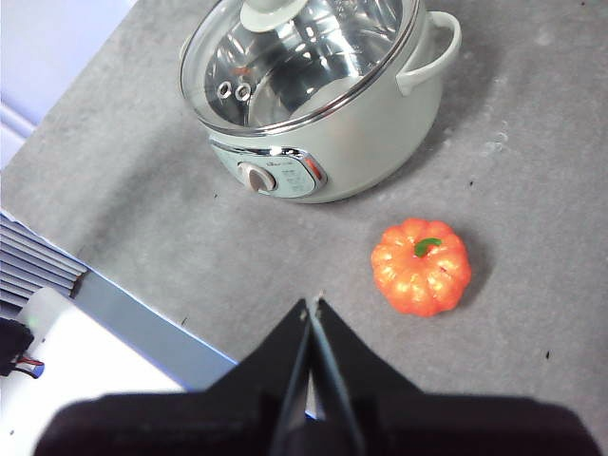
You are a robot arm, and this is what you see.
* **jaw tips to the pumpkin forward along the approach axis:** 19.0 cm.
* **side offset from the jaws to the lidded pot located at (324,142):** Right: 1.1 cm.
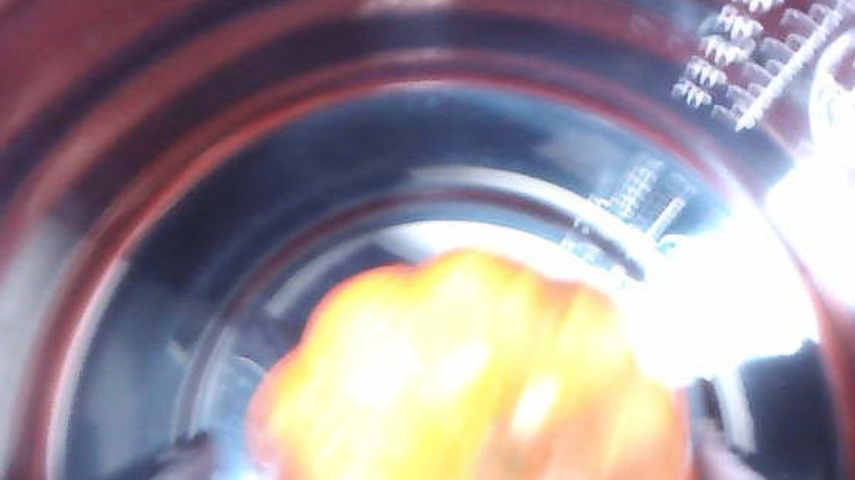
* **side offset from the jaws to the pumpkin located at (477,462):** Right: 0.3 cm.
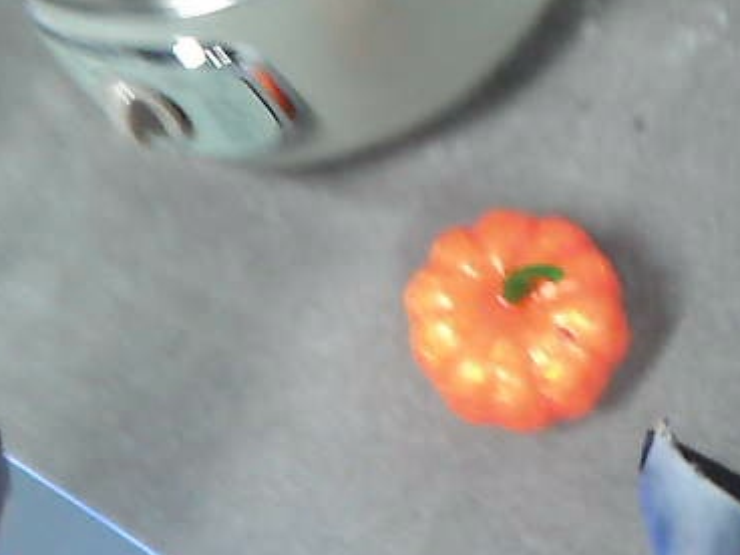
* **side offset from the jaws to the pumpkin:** Right: 6.7 cm.
